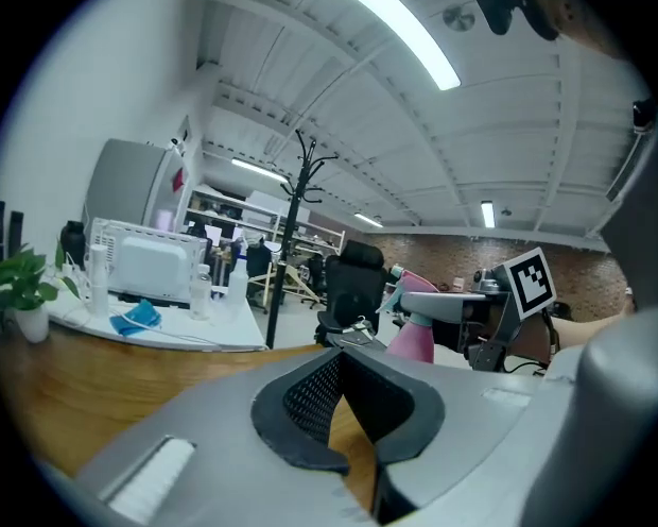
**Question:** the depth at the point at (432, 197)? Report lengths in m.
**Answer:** 2.86 metres

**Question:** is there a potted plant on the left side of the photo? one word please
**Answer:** yes

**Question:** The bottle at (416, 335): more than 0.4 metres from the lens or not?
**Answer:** no

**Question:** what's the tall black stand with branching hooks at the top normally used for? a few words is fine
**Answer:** hanging coats and hats

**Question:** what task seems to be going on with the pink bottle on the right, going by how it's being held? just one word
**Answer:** gripping

